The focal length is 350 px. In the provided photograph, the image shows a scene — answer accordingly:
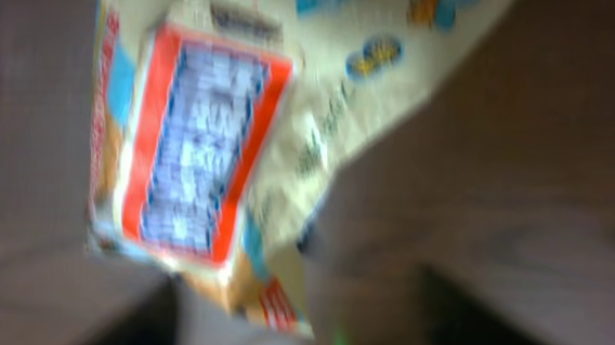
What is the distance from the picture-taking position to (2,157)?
159 millimetres

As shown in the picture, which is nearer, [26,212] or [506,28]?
[506,28]

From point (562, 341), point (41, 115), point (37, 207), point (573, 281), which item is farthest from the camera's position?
point (562, 341)

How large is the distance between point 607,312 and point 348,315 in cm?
19.6

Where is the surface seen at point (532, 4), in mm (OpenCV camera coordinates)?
(91, -68, 146)

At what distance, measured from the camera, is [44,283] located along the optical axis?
208mm

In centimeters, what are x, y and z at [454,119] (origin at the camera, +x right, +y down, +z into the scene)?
(7.0, -2.6, 17.2)

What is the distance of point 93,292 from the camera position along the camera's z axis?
215 millimetres

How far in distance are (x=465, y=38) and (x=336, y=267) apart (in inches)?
5.71

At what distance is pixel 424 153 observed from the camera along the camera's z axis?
18.1 cm

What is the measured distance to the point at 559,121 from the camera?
7.02 inches

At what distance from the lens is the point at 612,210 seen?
0.708 feet

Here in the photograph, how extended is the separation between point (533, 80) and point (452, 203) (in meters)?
0.074

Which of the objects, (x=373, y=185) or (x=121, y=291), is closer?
(x=373, y=185)

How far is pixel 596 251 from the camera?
0.771 feet

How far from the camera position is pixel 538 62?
16.0 cm

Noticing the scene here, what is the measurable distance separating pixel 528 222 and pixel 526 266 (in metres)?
0.041

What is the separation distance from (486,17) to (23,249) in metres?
0.264

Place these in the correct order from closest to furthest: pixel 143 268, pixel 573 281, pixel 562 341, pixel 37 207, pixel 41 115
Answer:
1. pixel 41 115
2. pixel 37 207
3. pixel 143 268
4. pixel 573 281
5. pixel 562 341

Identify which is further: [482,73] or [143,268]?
[143,268]

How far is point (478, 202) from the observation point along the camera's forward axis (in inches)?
7.98

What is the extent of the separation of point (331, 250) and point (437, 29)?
13.1 cm

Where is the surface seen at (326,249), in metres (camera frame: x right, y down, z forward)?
(0.011, 0.046, 0.212)
